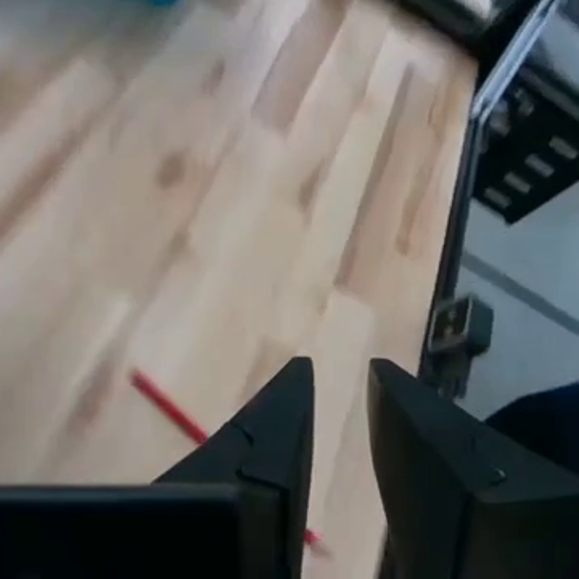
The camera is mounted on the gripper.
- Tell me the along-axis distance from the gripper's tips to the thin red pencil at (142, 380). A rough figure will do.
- Roughly 0.20 metres.
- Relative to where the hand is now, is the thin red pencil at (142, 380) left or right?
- Left.
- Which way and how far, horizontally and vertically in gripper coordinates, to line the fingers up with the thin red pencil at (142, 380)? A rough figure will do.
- Left by 0.11 metres and down by 0.11 metres.
